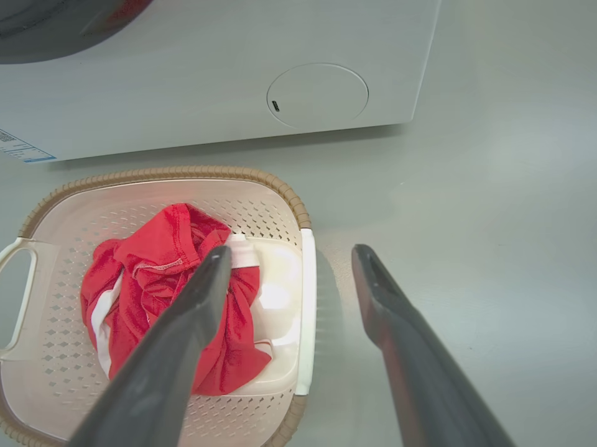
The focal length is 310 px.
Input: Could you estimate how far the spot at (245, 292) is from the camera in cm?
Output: 32.2 cm
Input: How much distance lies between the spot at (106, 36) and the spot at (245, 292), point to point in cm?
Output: 25.6 cm
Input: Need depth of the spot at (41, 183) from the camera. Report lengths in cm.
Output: 44.6 cm
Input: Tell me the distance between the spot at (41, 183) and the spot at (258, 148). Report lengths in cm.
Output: 33.4 cm
